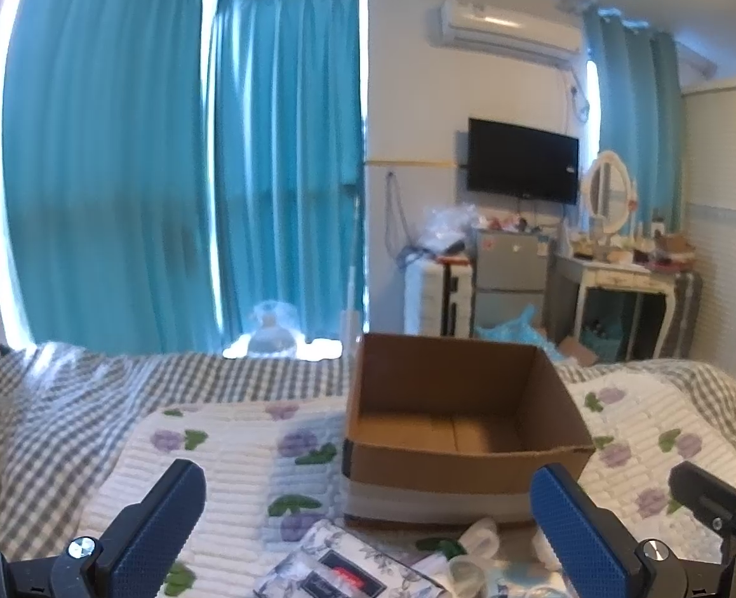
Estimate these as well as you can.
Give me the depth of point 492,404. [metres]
0.448 m from the camera.
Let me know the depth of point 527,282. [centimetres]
Roughly 182.0 cm.
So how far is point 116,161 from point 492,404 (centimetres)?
Somewhere around 141.0 cm.
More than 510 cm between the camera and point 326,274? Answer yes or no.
no
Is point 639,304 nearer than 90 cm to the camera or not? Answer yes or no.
no
